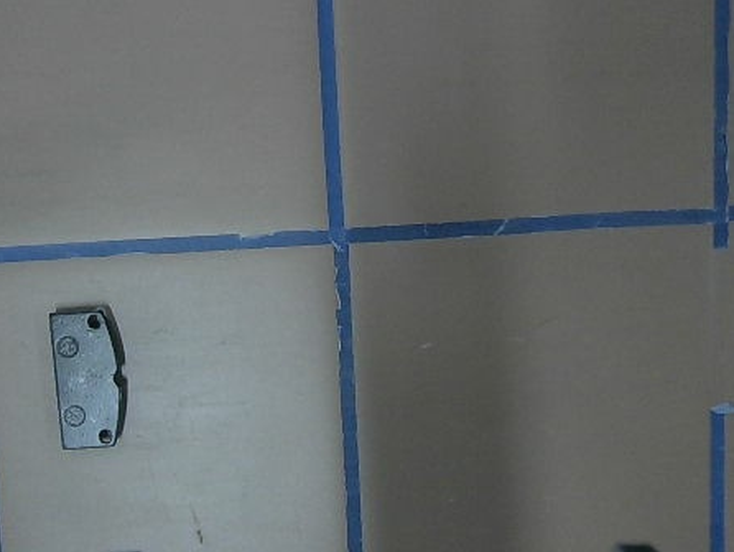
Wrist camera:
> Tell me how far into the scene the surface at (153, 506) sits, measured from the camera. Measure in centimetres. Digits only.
49.4
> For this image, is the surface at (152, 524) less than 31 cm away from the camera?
No.
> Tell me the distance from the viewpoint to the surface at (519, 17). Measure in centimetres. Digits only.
48.0
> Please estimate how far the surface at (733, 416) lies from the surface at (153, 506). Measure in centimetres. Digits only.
38.4
